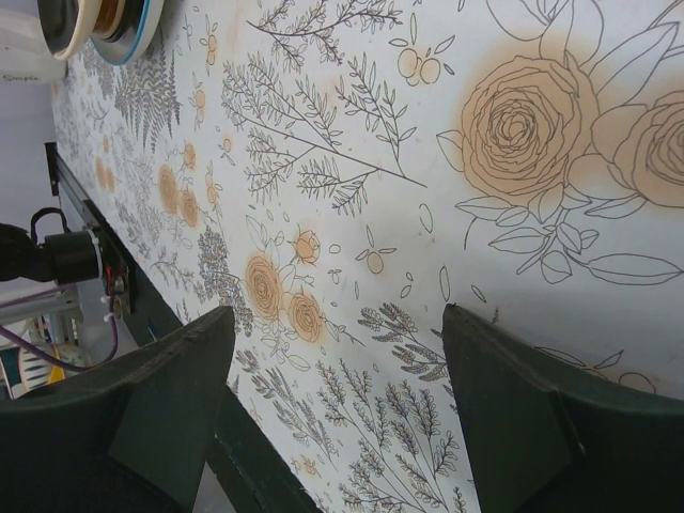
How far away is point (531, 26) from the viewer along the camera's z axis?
0.114m

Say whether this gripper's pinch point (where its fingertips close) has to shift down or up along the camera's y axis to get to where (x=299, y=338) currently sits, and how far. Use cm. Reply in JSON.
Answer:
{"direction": "down", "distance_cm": 2.3}

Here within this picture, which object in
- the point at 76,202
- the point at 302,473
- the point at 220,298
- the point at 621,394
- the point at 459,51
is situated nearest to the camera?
the point at 621,394

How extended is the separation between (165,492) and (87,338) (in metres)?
0.861

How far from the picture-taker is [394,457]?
191 millimetres

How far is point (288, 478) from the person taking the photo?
0.902 ft

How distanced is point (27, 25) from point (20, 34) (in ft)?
0.047

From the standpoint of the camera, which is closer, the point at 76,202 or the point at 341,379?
the point at 341,379

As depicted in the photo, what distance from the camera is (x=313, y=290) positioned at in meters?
0.213

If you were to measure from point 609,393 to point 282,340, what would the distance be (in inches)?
7.61

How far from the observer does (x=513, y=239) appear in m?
0.129

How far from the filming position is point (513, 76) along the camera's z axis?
4.72 inches

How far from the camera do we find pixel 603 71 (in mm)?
103

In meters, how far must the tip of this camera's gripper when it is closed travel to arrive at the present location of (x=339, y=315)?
0.053

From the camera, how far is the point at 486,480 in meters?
0.105

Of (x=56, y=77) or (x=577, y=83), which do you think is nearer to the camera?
(x=577, y=83)

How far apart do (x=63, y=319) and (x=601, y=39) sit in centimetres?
109.2

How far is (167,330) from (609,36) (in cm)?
40.9

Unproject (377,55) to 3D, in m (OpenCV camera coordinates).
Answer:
(0.013, -0.076, 0.155)

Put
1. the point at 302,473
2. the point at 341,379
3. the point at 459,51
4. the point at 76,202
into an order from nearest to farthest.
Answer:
the point at 459,51, the point at 341,379, the point at 302,473, the point at 76,202

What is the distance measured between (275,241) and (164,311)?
0.228 m

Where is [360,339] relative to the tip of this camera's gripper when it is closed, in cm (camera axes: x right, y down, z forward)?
(1.0, 1.7, 4.4)

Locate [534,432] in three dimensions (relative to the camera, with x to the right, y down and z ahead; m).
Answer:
(0.036, 0.032, 0.078)

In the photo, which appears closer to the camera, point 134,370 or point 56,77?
point 134,370

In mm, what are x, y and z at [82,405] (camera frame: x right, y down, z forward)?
(-40, 22, 63)

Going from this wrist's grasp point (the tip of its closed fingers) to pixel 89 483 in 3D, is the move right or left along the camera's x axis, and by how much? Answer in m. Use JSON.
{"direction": "left", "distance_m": 0.039}

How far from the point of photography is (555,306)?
0.405 ft
